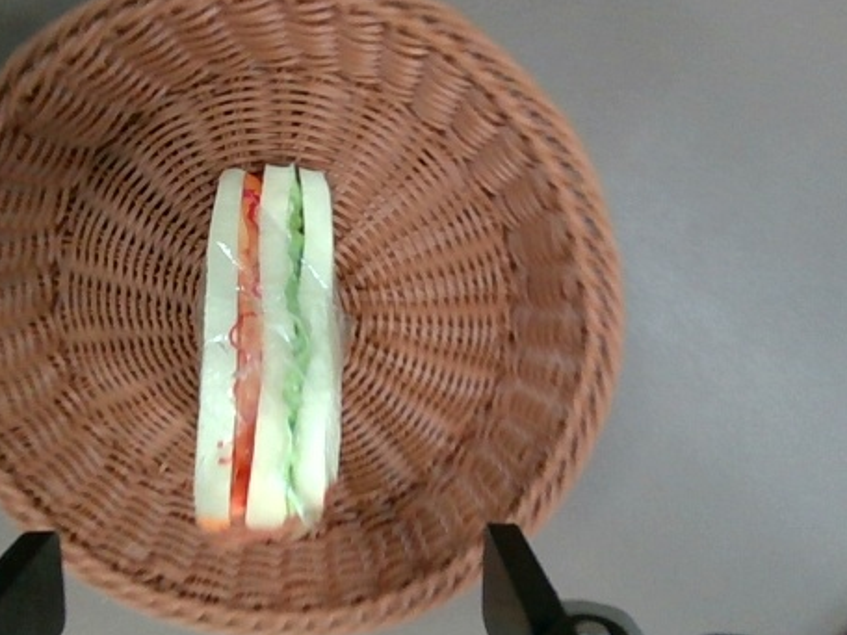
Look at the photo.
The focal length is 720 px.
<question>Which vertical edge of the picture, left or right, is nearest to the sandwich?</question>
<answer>Left.</answer>
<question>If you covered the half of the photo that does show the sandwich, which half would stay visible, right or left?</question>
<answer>Right.</answer>
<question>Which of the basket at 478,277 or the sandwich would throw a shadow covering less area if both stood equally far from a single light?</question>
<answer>The sandwich.</answer>
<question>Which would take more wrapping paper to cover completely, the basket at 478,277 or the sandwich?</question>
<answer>The basket.</answer>
